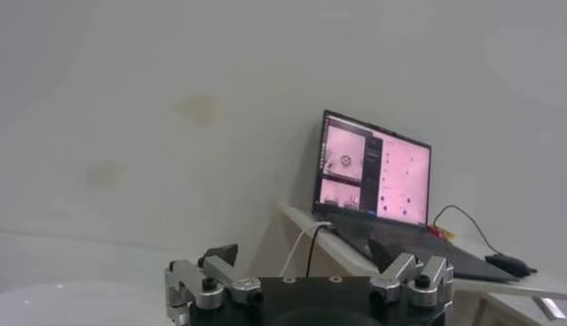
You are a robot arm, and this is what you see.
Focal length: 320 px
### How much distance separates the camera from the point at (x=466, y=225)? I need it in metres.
About 1.038 metres from the camera.

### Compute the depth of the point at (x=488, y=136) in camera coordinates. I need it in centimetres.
It's 103.5 centimetres away.

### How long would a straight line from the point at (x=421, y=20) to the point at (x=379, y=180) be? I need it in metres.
About 0.453 metres, straight-line.

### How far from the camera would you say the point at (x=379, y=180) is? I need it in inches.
32.3 inches, roughly.

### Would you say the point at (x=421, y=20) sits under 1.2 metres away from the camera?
yes

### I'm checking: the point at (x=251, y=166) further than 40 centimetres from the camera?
yes

